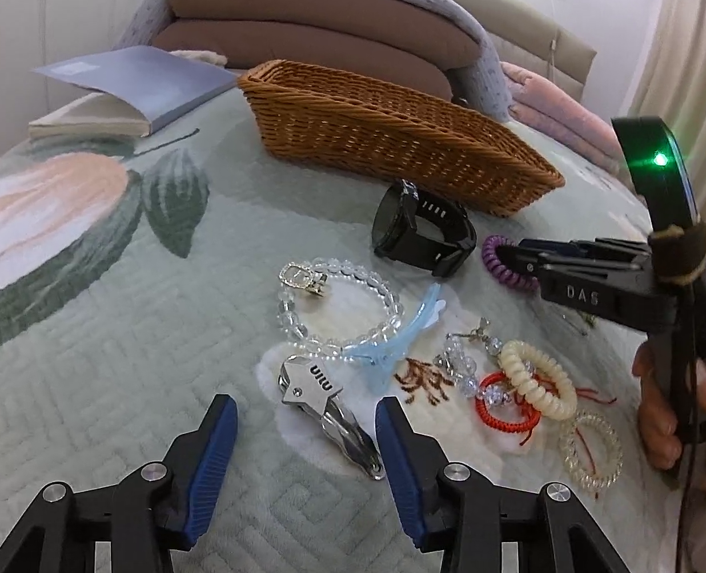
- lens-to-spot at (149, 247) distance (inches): 6.5
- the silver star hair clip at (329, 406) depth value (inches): 4.9
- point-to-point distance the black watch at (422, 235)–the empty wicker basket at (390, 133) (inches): 3.8
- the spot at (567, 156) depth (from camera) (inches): 36.4
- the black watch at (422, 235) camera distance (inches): 7.5
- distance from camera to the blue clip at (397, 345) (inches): 5.8
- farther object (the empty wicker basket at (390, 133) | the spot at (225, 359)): empty wicker basket at (390, 133)
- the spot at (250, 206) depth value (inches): 8.4
